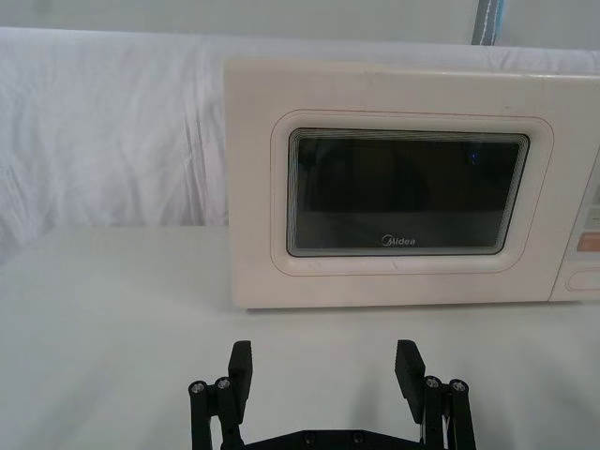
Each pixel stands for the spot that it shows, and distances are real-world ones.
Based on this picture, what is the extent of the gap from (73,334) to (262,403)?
211 mm

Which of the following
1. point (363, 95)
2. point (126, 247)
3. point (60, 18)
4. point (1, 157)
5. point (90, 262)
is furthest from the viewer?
point (60, 18)

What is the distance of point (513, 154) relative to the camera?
348mm

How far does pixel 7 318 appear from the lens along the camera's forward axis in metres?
0.39

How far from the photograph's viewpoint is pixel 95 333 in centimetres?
36.9

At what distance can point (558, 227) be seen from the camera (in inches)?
14.80

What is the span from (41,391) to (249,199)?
23.4cm

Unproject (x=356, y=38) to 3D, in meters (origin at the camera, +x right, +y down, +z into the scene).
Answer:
(0.123, -0.427, 0.841)

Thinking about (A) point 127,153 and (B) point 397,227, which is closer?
(B) point 397,227

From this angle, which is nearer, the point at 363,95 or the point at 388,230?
the point at 363,95

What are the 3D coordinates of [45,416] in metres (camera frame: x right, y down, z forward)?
(-0.197, 0.146, 0.282)

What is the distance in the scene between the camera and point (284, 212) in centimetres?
34.6

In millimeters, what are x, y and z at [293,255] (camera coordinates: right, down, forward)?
(-9, 29, 367)

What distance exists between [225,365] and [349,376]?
11.0 centimetres

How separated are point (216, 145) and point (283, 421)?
1.608 feet

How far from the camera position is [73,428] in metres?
0.27

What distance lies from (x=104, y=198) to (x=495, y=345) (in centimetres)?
64.3

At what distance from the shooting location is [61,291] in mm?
433

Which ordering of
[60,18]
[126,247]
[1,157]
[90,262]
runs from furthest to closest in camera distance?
[60,18] → [1,157] → [126,247] → [90,262]

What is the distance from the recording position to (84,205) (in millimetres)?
662

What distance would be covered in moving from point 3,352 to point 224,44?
1.669 ft

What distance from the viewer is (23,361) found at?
1.091 ft

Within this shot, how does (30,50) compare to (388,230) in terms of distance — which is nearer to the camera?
(388,230)
